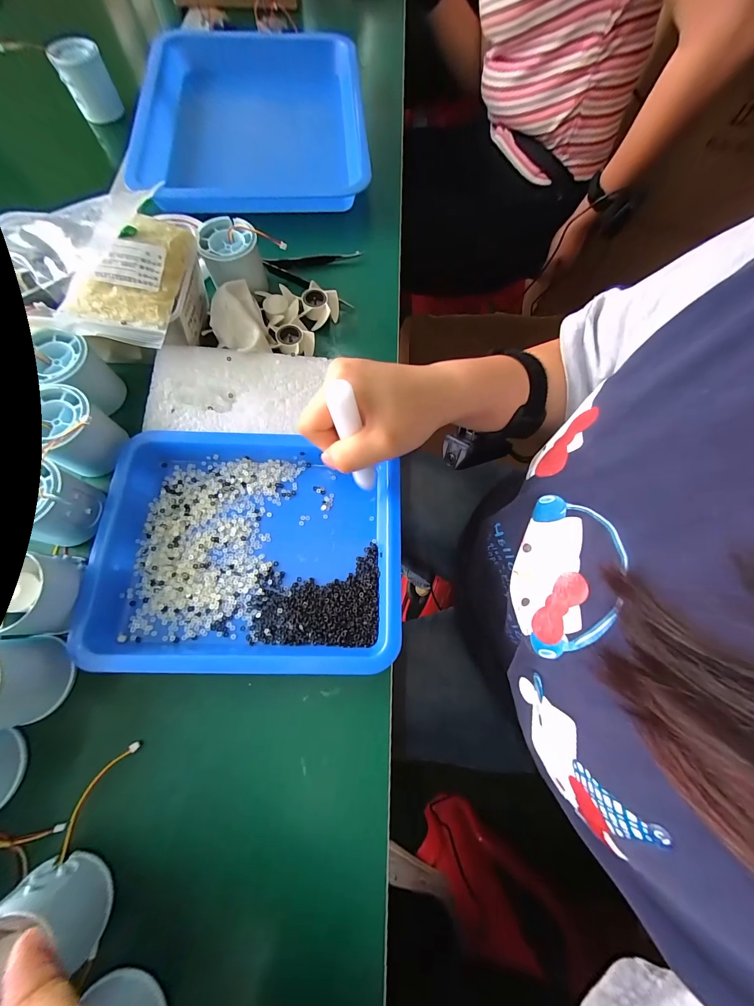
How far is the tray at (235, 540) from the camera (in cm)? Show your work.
Edges: (88, 557), (400, 557)
Actual span ~ 23.7 cm
Apparent span = 400 - 88 = 312 px
Focal length ~ 340 px
Distance = focal length * actual span / apparent span = 340 * 23.7 / 312 = 25.8 cm
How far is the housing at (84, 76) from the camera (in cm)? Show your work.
Edges: (64, 37), (116, 122)
Actual span ~ 12.5 cm
Apparent span = sqrt((116 - 64)**2 + (122 - 37)**2) = 100 px
Distance = focal length * actual span / apparent span = 340 * 12.5 / 100 = 42.5 cm
